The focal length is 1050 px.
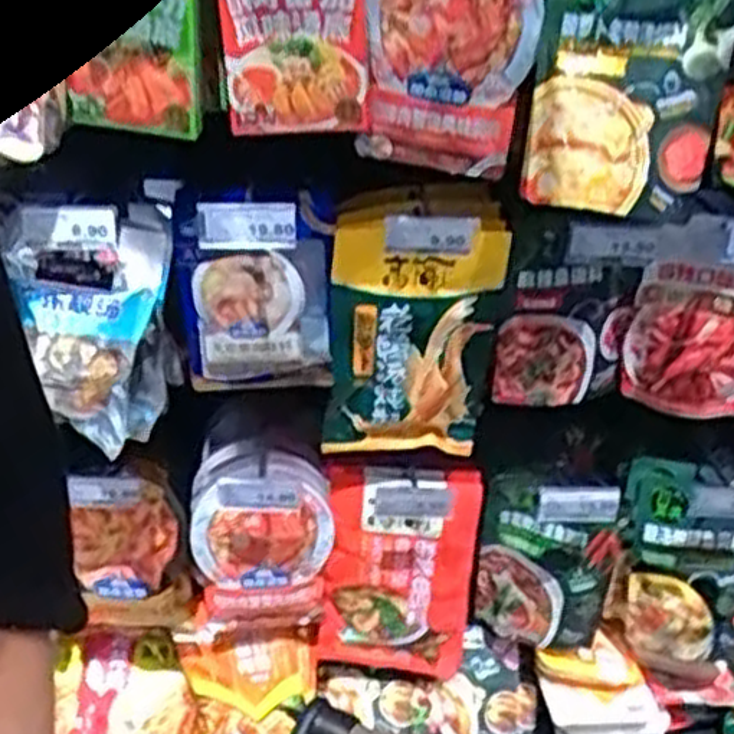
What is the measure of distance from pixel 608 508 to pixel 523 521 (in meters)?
0.121

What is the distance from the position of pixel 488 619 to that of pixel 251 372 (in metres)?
0.497

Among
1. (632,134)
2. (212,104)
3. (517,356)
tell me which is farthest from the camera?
(517,356)

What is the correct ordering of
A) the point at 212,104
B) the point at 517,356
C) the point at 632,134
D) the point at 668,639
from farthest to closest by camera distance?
the point at 668,639, the point at 517,356, the point at 212,104, the point at 632,134

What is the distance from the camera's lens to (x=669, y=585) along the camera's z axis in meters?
1.358

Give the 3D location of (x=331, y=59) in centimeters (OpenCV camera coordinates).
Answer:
(-3.4, -29.3, 101.8)

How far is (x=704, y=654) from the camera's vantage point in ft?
4.612

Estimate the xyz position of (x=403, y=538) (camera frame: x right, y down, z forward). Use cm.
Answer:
(4.7, 22.0, 133.3)

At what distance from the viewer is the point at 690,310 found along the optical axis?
124.0cm

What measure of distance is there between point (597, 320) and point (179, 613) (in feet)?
2.148

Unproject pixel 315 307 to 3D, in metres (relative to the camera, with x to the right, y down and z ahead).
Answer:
(-0.059, -0.068, 1.209)

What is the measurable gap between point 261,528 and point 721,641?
2.102 feet

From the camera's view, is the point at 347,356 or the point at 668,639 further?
the point at 668,639

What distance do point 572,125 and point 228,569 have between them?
0.686 m

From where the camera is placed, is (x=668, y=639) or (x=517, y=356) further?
(x=668, y=639)

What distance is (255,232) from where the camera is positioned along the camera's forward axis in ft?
3.446

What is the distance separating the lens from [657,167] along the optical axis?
1016 mm

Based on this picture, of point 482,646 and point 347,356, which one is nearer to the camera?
point 347,356

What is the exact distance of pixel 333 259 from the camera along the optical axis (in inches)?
45.25

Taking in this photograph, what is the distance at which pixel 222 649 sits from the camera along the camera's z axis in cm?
139.7

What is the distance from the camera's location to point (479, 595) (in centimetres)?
142.8

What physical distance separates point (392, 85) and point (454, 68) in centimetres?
6.4

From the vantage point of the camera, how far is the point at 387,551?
1341 mm
